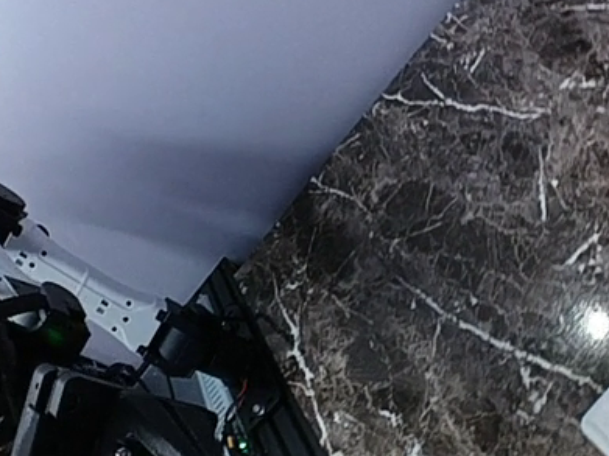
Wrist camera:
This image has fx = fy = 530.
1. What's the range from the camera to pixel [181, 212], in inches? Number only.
30.5
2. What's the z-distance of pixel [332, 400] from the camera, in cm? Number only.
54.7
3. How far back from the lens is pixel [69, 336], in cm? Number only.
32.2
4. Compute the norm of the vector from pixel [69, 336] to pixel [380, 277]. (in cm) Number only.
35.7
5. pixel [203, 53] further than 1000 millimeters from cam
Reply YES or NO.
NO
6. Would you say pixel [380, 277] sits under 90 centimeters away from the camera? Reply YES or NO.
YES
